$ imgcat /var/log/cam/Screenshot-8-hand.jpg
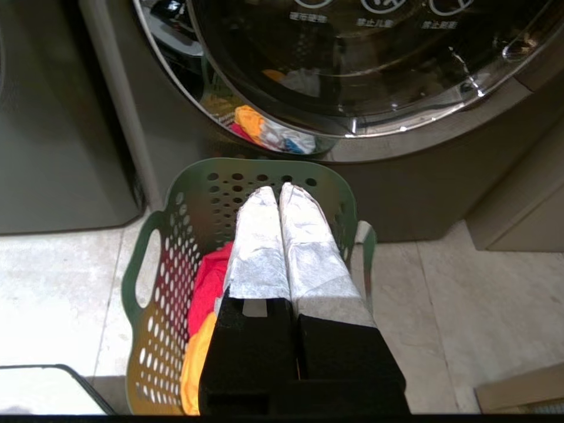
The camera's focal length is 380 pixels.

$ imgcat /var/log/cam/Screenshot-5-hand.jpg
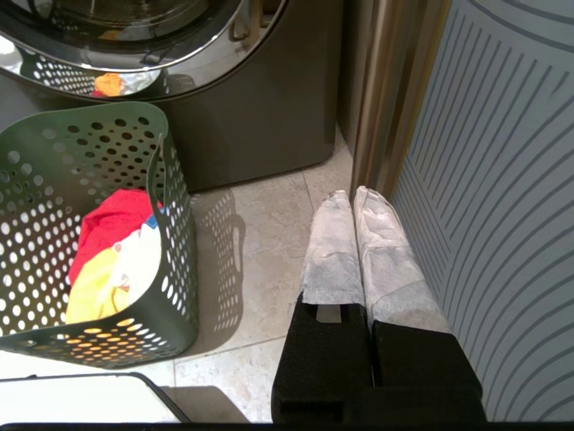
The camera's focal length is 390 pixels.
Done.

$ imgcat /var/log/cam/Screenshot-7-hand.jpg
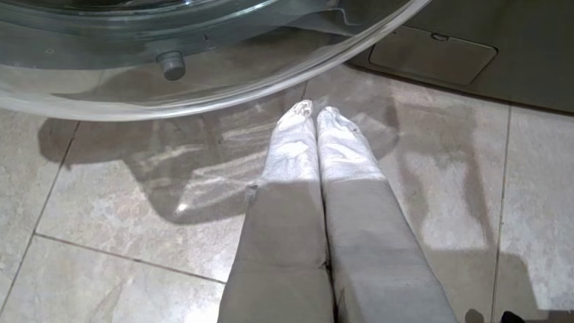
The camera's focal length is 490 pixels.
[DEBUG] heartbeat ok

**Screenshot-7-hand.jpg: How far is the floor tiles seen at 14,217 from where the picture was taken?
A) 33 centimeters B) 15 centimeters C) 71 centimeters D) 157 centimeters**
C

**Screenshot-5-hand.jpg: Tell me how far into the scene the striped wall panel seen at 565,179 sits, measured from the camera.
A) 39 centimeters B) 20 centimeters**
B

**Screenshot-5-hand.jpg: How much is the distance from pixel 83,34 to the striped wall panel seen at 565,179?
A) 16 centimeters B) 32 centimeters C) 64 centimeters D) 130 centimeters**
C

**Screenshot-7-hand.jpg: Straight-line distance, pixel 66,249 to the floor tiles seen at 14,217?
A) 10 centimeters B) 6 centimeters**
A

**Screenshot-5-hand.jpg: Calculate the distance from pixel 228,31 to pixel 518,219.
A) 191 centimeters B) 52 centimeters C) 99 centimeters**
B

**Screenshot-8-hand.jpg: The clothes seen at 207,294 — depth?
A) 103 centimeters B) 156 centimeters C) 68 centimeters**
C

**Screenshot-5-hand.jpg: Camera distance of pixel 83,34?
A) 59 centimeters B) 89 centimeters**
A

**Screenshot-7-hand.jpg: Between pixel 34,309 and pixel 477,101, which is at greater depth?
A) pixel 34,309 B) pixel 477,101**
B

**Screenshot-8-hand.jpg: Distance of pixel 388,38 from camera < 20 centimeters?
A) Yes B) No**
B

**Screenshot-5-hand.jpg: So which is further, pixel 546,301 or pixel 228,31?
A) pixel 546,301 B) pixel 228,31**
B

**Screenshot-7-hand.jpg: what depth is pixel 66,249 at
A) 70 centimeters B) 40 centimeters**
A

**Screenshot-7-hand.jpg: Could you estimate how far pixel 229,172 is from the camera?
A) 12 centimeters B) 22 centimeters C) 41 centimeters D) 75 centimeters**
D

